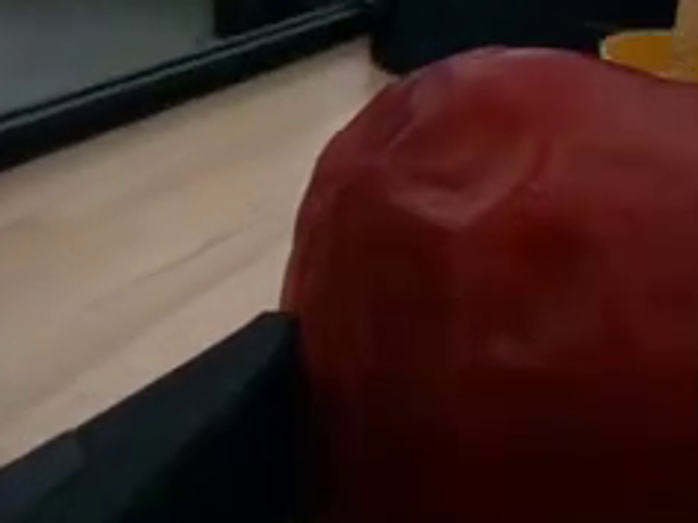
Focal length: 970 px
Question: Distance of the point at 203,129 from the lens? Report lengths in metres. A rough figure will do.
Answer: The point at 203,129 lies at roughly 0.51 m from the camera.

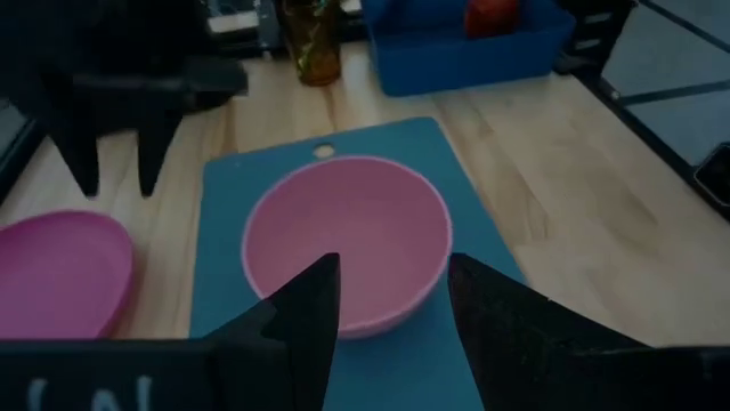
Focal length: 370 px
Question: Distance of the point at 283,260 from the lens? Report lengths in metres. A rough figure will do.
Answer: The point at 283,260 lies at roughly 0.30 m from the camera.

